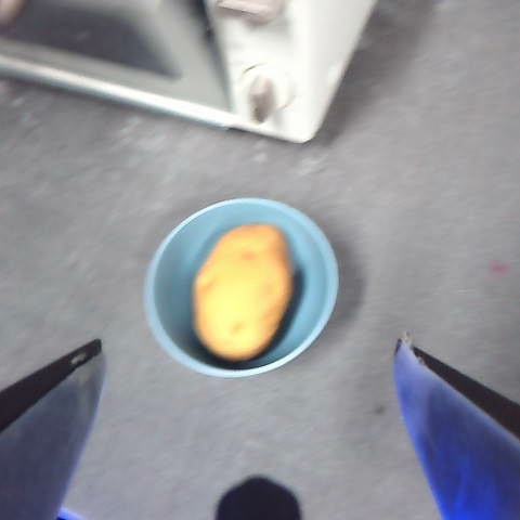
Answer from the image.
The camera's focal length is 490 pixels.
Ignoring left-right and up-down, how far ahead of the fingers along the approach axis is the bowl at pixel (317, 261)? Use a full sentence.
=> Looking down the gripper's axis, the fingertips are behind the bowl at pixel (317, 261) by 190 mm.
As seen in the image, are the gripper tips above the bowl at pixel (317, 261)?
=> No.
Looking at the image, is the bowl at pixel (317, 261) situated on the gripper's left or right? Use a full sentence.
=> Horizontally, the bowl at pixel (317, 261) is offset from the gripper to the right.
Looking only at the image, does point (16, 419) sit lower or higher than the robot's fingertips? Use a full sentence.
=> In the image, point (16, 419) appears lower than the robot's fingertips.
